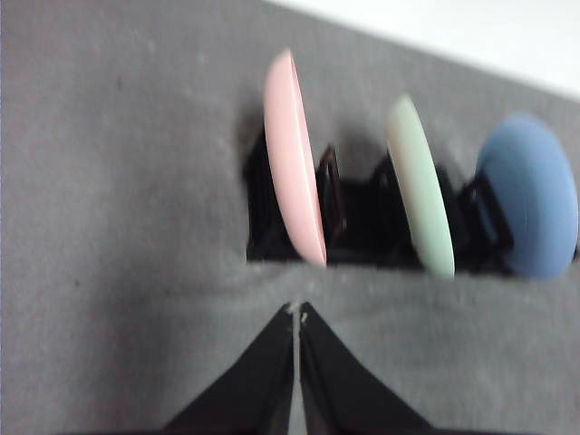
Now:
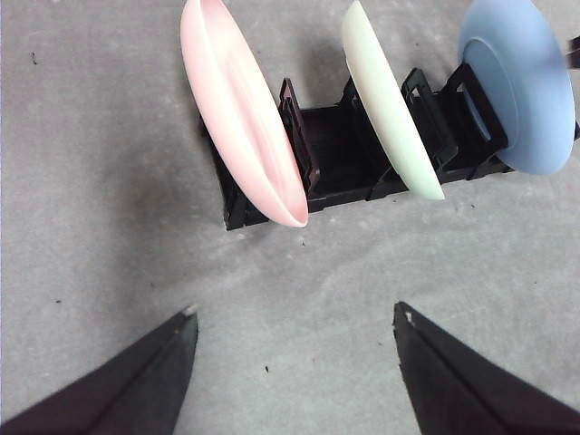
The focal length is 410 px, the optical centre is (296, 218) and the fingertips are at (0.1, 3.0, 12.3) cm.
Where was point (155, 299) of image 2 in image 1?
[166, 305]
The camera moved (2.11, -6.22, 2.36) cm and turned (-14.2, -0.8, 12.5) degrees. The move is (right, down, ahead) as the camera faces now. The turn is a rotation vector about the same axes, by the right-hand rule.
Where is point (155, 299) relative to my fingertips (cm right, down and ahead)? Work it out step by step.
Same point in image 1: (166, 305)
Lens distortion: small
Without the rotation = (166, 305) rotated by (14.2, 0.8, -12.5) degrees = (186, 227)
Disparity in y = 227 - 299 = -72 px
Pixels from centre = 227 - 218 = 9 px
Depth = (focal length * move down - pixels from centre * move ahead) / disparity = (410 * (-6.22) - 9 * 2.36) / (-72) = (-2550.2 - 21.24) / (-72) = -2571.44 / (-72) = 35.7 cm
Right of the camera = (x - centre x) * depth / focal length = (155 - 296) * 35.7 / 410 = -12.3 cm
Down from the camera = (y - centre y) * depth / focal length = (299 - 218) * 35.7 / 410 = 7.1 cm
From the fingertips = (right, down, depth) - fingertips = (-12.3, 7.1, 35.7) - (0.1, 3.0, 12.3) = (-12.4, 4.1, 23.4) cm
Is that point where the fingertips would close? no
